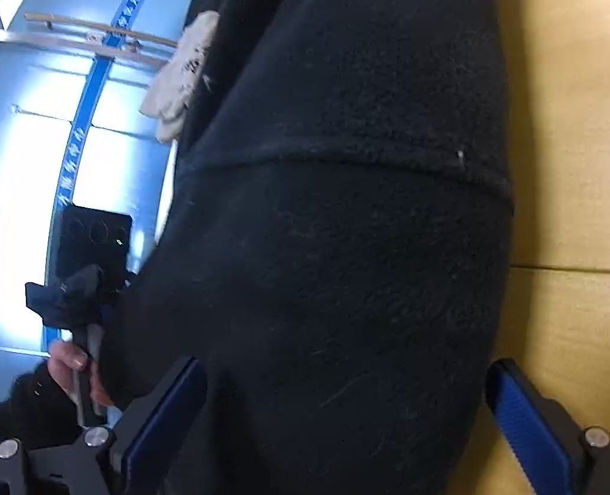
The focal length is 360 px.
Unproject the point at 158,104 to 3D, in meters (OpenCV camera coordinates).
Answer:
(-0.344, -0.328, 0.746)

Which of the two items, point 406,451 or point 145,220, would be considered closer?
point 406,451

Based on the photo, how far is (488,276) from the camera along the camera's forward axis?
4.04 inches

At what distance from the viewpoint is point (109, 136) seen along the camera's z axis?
1607 millimetres

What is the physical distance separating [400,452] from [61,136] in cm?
197.3

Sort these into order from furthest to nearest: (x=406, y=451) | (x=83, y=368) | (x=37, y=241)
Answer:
(x=37, y=241) > (x=83, y=368) > (x=406, y=451)

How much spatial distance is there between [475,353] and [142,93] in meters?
1.99

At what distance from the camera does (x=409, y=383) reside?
10.1 centimetres

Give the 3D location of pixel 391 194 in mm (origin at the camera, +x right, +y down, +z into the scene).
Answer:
(25, -16, 104)

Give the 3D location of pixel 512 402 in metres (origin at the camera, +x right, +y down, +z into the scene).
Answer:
(0.068, 0.052, 0.098)

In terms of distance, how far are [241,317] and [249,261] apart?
0.066ft

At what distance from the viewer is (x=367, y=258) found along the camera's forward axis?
0.11 metres

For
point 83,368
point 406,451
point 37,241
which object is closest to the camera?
point 406,451

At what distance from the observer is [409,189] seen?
0.10 m

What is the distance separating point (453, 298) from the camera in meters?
0.10

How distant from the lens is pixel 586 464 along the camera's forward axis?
0.06 m

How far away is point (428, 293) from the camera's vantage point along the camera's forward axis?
10.2cm

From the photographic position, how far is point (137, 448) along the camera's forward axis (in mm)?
78

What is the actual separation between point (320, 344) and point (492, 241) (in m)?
0.06

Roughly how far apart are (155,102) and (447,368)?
2.796ft

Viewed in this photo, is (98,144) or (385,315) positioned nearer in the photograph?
(385,315)

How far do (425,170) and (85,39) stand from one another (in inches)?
81.89

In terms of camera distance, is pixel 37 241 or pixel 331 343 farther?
pixel 37 241
